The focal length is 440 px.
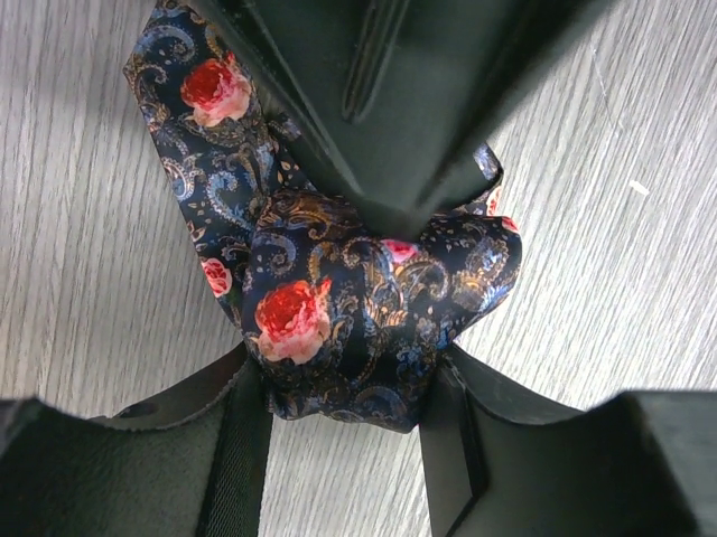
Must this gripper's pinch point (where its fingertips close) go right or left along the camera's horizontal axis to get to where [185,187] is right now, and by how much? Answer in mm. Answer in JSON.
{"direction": "left", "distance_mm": 46}

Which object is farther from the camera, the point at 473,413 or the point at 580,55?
the point at 580,55

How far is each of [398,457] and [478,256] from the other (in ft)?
0.34

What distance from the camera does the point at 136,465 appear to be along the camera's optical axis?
0.163 feet

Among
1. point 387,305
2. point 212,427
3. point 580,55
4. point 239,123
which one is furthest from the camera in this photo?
point 580,55

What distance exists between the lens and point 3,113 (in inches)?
5.10

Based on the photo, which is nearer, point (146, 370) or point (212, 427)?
point (212, 427)

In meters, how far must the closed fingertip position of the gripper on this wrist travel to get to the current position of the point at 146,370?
0.07

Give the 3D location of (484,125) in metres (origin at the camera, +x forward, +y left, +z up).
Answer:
(0.072, -0.020, 0.024)

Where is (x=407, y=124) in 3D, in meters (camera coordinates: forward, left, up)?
(0.078, -0.008, 0.026)

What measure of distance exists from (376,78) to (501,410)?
5.8 cm

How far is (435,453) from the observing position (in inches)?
4.10

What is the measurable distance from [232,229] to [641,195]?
145 millimetres

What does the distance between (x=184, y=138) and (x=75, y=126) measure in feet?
0.13

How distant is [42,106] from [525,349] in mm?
182

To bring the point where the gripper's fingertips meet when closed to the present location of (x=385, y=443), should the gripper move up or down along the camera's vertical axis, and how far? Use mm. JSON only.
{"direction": "down", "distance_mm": 49}

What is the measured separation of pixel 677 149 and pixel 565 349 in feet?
0.28

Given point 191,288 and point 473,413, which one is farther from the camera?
point 191,288

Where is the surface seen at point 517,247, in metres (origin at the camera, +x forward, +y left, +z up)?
(0.108, -0.039, 0.006)

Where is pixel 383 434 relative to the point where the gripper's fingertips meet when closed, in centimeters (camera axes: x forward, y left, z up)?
(1.9, -1.3, -4.5)

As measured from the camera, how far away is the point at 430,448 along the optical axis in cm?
10.9

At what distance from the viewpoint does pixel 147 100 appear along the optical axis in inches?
4.53

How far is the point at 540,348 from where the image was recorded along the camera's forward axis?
0.555 feet

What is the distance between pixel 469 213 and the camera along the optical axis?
0.12 m

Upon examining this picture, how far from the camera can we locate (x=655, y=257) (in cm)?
16.7

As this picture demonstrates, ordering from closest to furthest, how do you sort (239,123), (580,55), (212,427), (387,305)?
(212,427), (387,305), (239,123), (580,55)

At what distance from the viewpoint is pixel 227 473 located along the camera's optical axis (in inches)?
3.12
